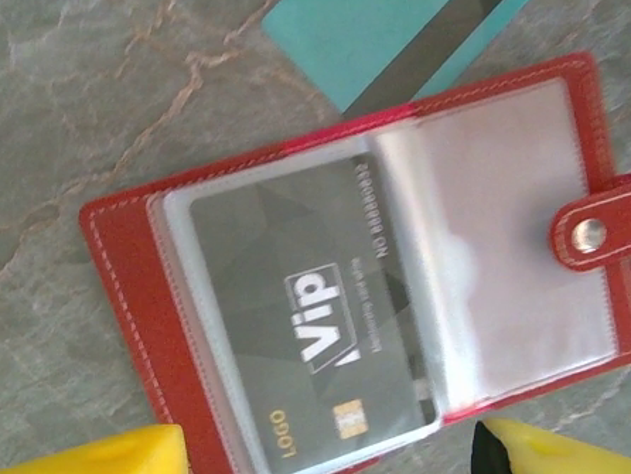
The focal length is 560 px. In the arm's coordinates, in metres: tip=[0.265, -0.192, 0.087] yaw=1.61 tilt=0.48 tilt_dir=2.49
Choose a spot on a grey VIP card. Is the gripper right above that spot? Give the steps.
Grey VIP card: pixel (314, 313)
Where the gripper would land: (257, 347)
Error right in the picture ≈ 0.017 m
Error up in the picture ≈ 0.009 m
Picture right, in the arm's axes = (cos(yaw), sin(yaw)) = (cos(1.61), sin(1.61)) = (-0.039, 0.999)
Picture up, in the arm's axes = (-sin(yaw), cos(yaw)) = (-0.999, -0.039)
Move = error right · picture right + error up · picture up = 0.017 · (-0.039, 0.999) + 0.009 · (-0.999, -0.039) = (-0.010, 0.017) m
New position = tip + move = (0.265, -0.192) + (-0.010, 0.017) = (0.255, -0.175) m
Distance to move = √((-0.010)² + 0.017²) = 0.01972 m
Lined up (within 0.02 m)? 0.01972 < 0.02, so yes
